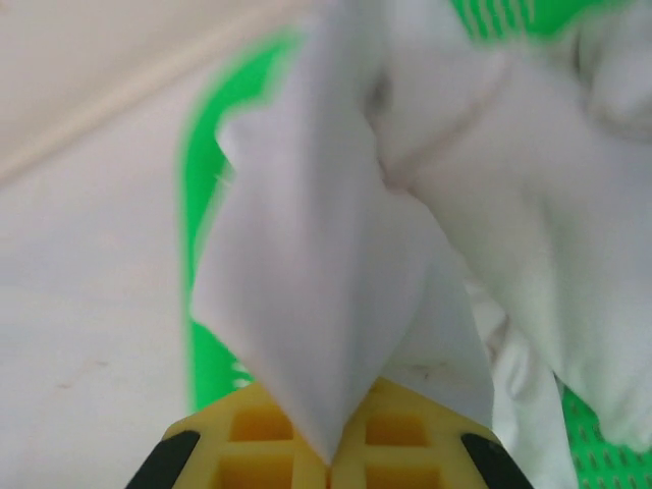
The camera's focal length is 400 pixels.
Seen from the camera, the spot at (251,63) lies at a depth of 22.0 centimeters.
The distance between the lens and the spot at (63,138) is 41.7 centimeters.
The camera is separated from the spot at (176,348) by 29.8 centimeters.
As for the spot at (59,289) and the spot at (255,280), the farther away is the spot at (59,289).
The z-distance from the camera to the spot at (87,67) is 36.8 centimeters.
Measured from the camera, the spot at (112,105) is 40.6 centimeters away.
